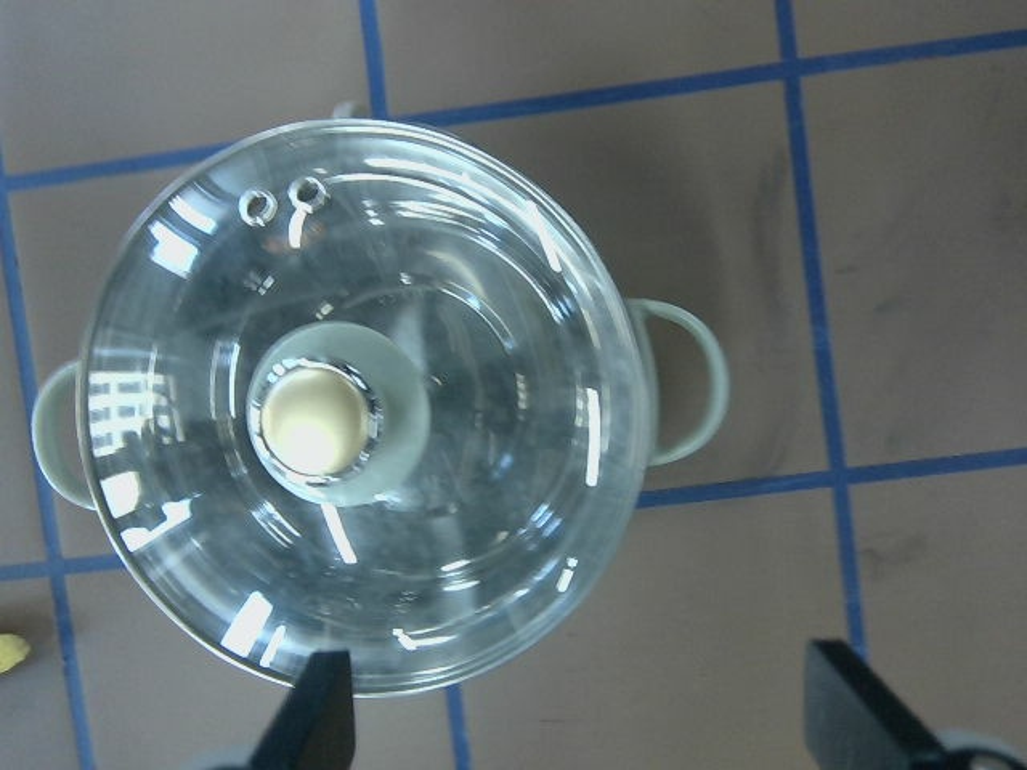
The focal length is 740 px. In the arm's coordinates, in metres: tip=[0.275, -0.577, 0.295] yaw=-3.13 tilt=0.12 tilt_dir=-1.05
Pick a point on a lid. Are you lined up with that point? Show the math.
Lid: at (365, 432)
Spot straight below the gripper: (569, 519)
Offset right in the image ≈ -0.072 m
Offset up in the image ≈ 0.044 m
Image right, in the arm's axes = (cos(yaw), sin(yaw)) = (cos(-3.13), sin(-3.13)) = (-1.000, -0.012)
Image up, in the arm's axes = (-sin(yaw), cos(yaw)) = (0.012, -1.000)
Move = offset right × image right + offset up × image up = -0.072 × (-1.000, -0.012) + 0.044 × (0.012, -1.000) = (0.073, -0.043) m
New position = tip + move = (0.275, -0.577) + (0.073, -0.043) = (0.348, -0.620) m
Length of the move = √(0.073² + (-0.043)²) = 0.085 m
Lined up (within 0.02 m)? 0.085 ≥ 0.02, so no
